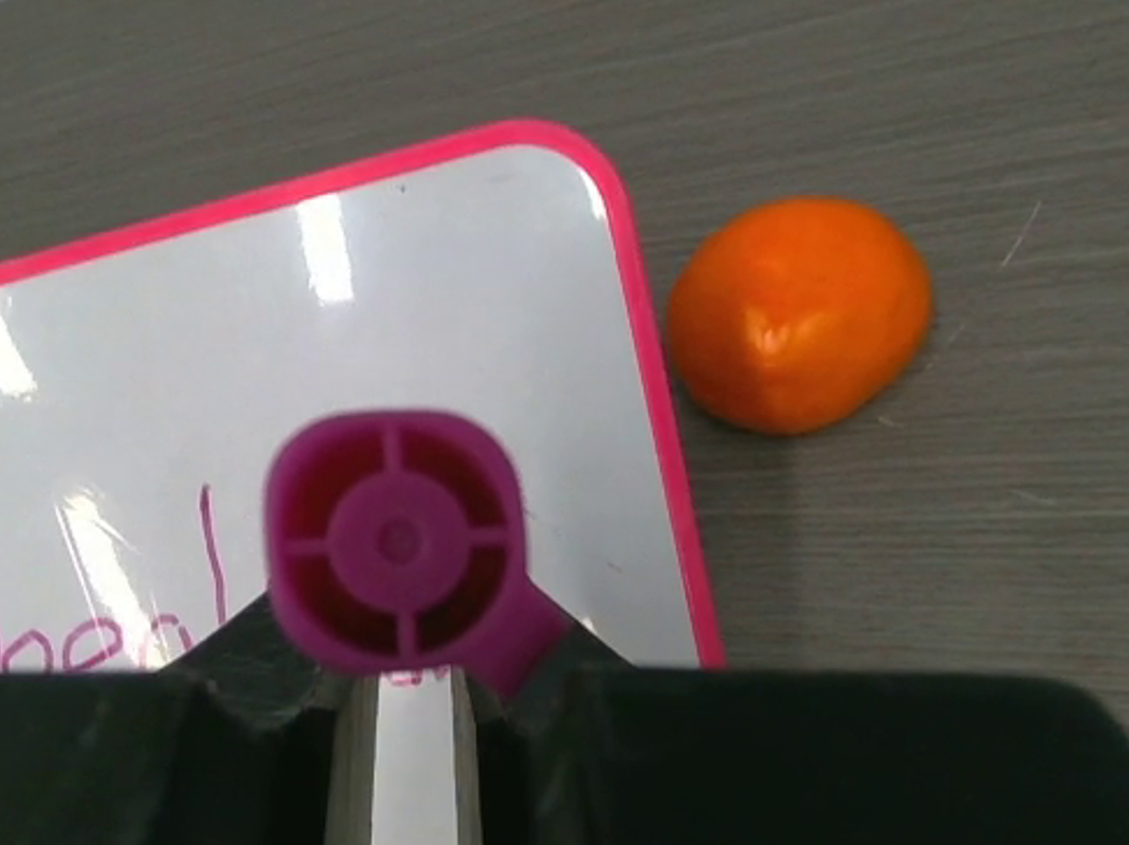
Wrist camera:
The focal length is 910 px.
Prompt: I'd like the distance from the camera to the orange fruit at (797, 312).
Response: 0.278 m

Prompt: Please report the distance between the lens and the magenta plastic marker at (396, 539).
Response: 0.064 m

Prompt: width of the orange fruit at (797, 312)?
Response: 0.082 m

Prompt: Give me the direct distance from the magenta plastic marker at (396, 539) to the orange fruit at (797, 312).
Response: 0.247 m

